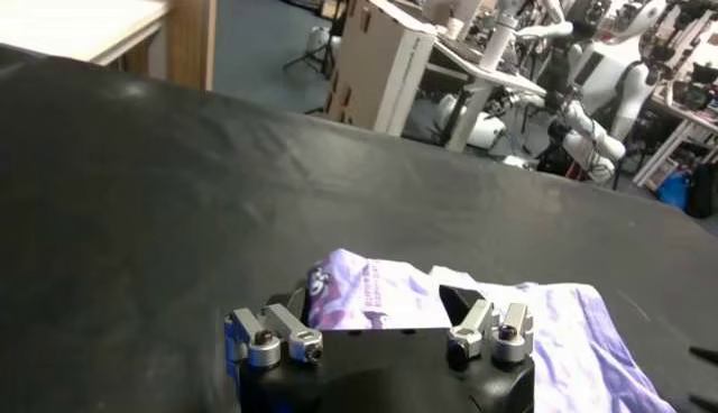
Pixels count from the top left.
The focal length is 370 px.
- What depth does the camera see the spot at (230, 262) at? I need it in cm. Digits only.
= 31.3
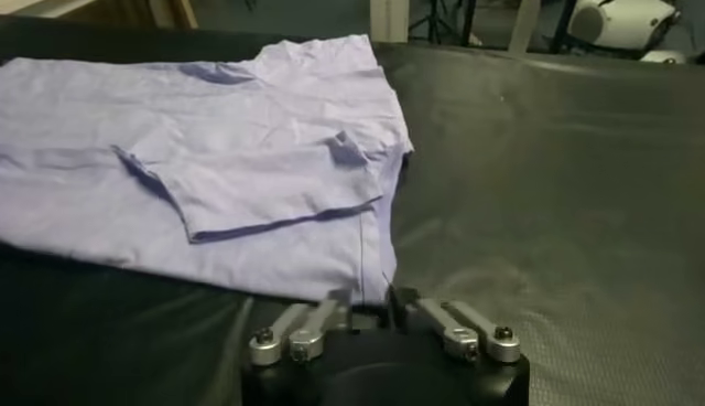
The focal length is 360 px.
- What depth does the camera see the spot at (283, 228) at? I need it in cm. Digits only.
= 28.5
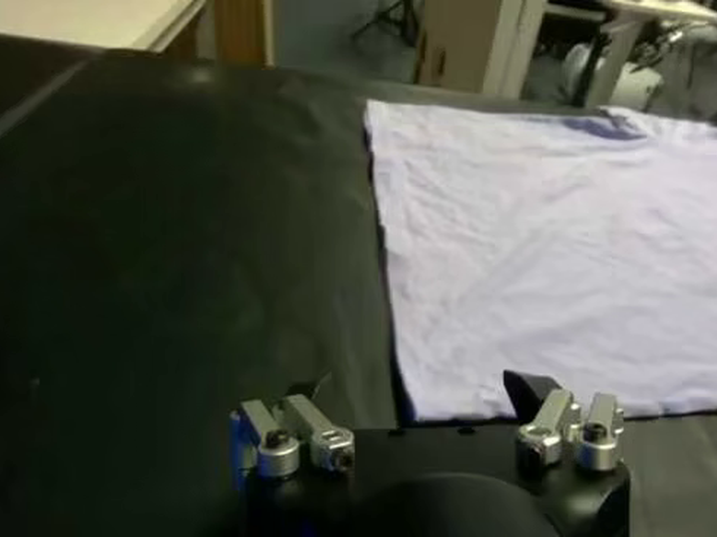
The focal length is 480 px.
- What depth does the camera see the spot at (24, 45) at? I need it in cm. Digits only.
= 56.3
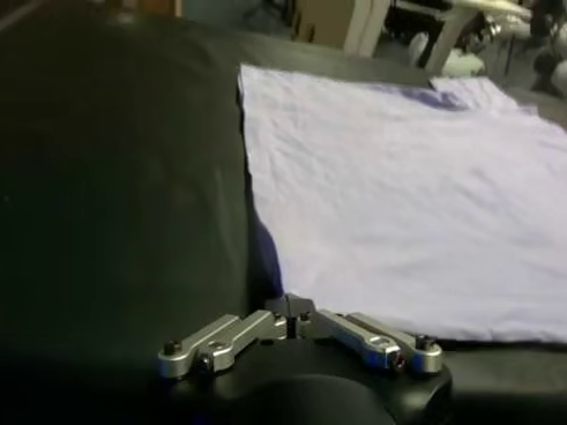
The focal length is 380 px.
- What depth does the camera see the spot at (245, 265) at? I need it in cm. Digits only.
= 28.7
